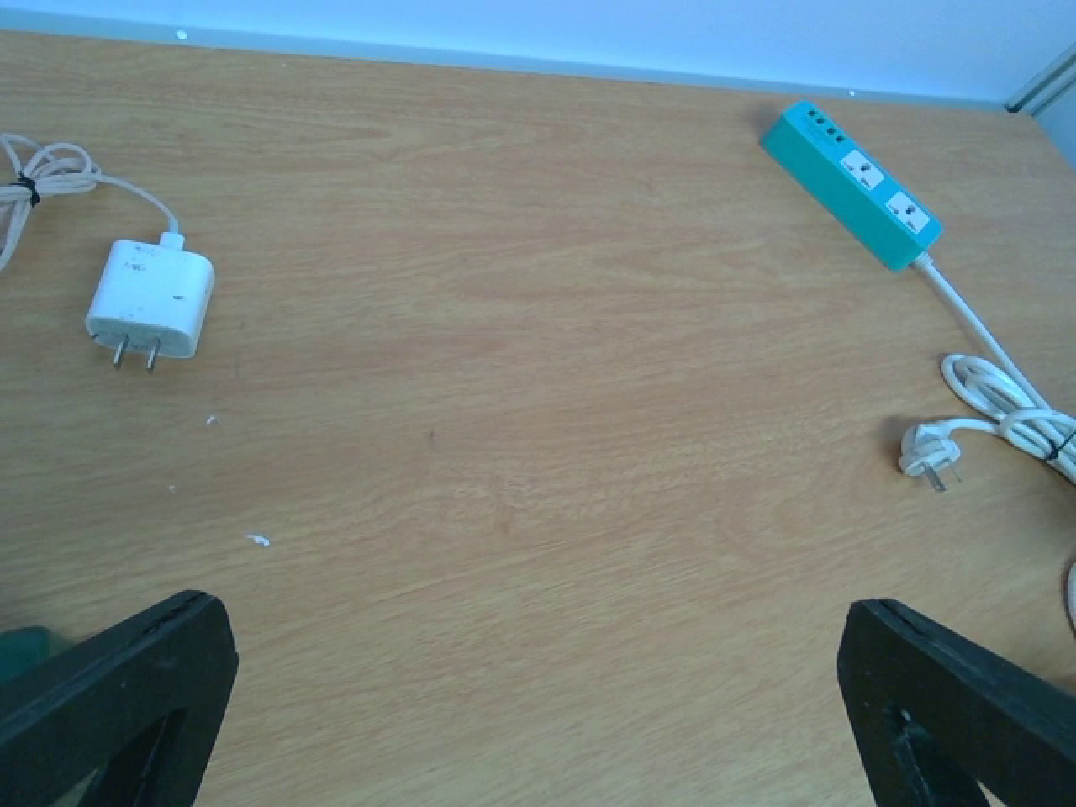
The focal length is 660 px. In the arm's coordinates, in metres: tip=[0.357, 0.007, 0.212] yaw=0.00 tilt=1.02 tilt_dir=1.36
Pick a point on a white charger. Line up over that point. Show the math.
White charger: pixel (152, 301)
Spot straight below the gripper: (367, 726)
Gap right in the picture ≈ -0.119 m
Gap up in the picture ≈ 0.158 m
Picture right, in the arm's axes = (cos(yaw), sin(yaw)) = (cos(0.00), sin(0.00)) = (1.000, 0.000)
Picture up, in the arm's axes = (-sin(yaw), cos(yaw)) = (0.000, 1.000)
Move = gap right · picture right + gap up · picture up = -0.119 · (1.000, 0.000) + 0.158 · (0.000, 1.000) = (-0.119, 0.158) m
Target = tip + move = (0.357, 0.007) + (-0.119, 0.158) = (0.238, 0.165) m
Distance to move = √((-0.119)² + 0.158²) = 0.198 m
Already lined up (within 0.02 m)? 0.198 ≥ 0.02, so no
